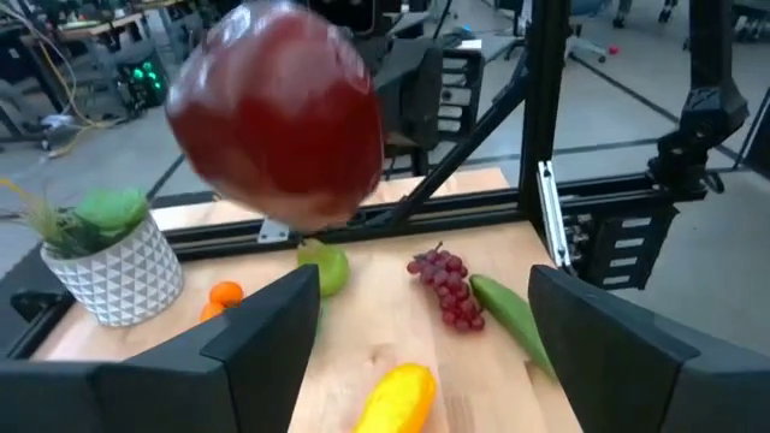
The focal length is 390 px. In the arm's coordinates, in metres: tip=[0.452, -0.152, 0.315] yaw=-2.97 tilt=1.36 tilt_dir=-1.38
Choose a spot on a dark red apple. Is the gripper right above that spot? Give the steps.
Dark red apple: pixel (273, 112)
Spot straight below the gripper: below the image
Error right in the image ≈ -0.042 m
Error up in the image ≈ 0.042 m
Image right, in the arm's axes = (cos(yaw), sin(yaw)) = (cos(-2.97), sin(-2.97)) = (-0.985, -0.171)
Image up, in the arm's axes = (-sin(yaw), cos(yaw)) = (0.171, -0.985)
Move = error right × image right + error up × image up = -0.042 × (-0.985, -0.171) + 0.042 × (0.171, -0.985) = (0.049, -0.034) m
Target = tip + move = (0.452, -0.152) + (0.049, -0.034) = (0.501, -0.186) m
Length of the move = √(0.049² + (-0.034)²) = 0.060 m
Lined up (within 0.02 m)? 0.060 ≥ 0.02, so no
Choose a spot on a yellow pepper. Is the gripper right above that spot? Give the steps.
Yellow pepper: pixel (400, 402)
Spot straight below the gripper: below the image
Error right in the image ≈ -0.026 m
Error up in the image ≈ 0.132 m
Image right, in the arm's axes = (cos(yaw), sin(yaw)) = (cos(-2.97), sin(-2.97)) = (-0.985, -0.171)
Image up, in the arm's axes = (-sin(yaw), cos(yaw)) = (0.171, -0.985)
Move = error right × image right + error up × image up = -0.026 × (-0.985, -0.171) + 0.132 × (0.171, -0.985) = (0.048, -0.126) m
Target = tip + move = (0.452, -0.152) + (0.048, -0.126) = (0.500, -0.278) m
Length of the move = √(0.048² + (-0.126)²) = 0.135 m
Lined up (within 0.02 m)? 0.135 ≥ 0.02, so no
